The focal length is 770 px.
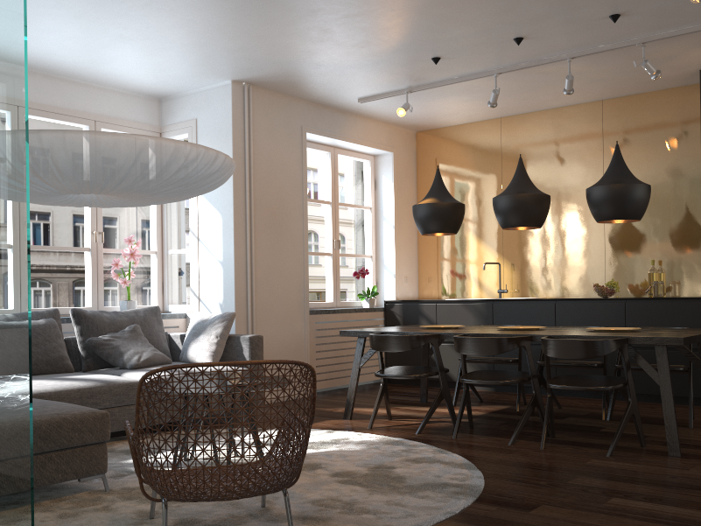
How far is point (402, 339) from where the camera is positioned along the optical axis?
207 inches

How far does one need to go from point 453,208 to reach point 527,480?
8.33 ft

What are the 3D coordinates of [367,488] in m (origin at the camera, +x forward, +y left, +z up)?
(3.72, -0.08, -1.10)

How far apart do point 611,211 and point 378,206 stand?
3763 millimetres

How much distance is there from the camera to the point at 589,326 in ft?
20.3

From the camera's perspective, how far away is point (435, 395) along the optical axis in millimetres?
7211

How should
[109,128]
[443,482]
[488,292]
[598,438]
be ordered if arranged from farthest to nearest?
[488,292] → [109,128] → [598,438] → [443,482]

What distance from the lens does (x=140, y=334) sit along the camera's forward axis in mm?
5938

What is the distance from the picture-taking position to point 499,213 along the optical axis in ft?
18.3

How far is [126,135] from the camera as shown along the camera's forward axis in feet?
10.8

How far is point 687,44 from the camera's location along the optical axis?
590 cm

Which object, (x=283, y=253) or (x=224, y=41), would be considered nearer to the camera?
(x=224, y=41)

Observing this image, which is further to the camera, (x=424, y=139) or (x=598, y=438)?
(x=424, y=139)

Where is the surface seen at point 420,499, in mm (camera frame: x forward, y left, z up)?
(3509, -321, -1082)

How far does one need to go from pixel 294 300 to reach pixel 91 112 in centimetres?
240

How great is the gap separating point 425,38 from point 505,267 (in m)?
3.18

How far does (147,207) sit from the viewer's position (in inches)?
2149

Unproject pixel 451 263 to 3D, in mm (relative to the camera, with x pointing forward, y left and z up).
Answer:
(8531, -1106, -12)

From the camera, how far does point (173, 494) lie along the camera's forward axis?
2.77 meters

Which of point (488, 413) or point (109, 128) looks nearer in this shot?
point (488, 413)

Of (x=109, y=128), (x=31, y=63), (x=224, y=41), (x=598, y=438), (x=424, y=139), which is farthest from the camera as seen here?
(x=424, y=139)

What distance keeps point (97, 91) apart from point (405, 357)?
3920 millimetres

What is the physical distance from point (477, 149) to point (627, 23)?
302 cm
